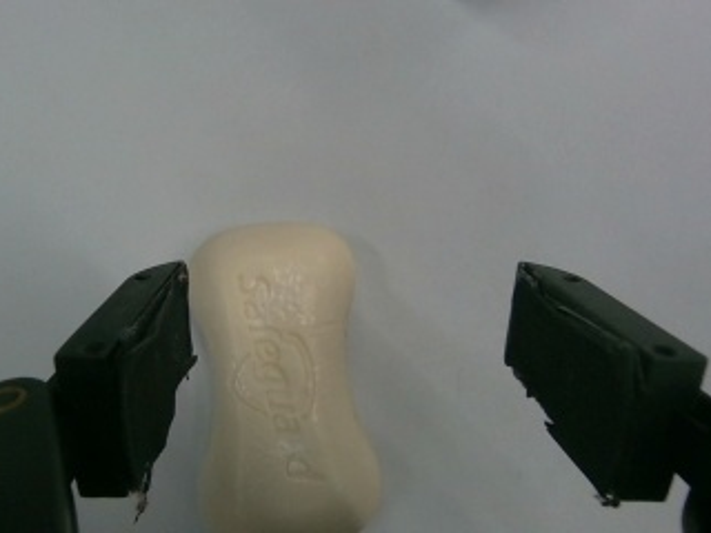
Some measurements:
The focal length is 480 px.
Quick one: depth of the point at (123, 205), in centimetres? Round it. about 17 cm
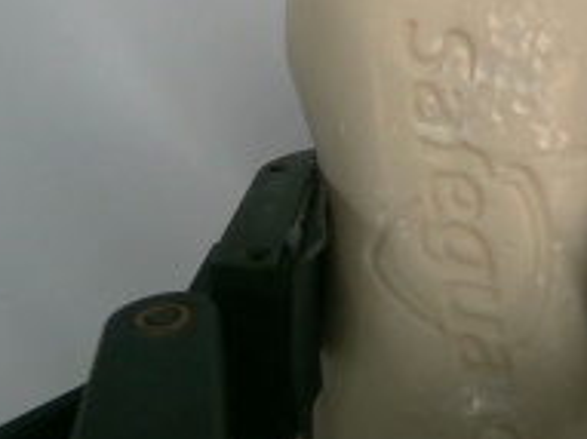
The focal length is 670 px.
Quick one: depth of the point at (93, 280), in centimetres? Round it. about 18 cm
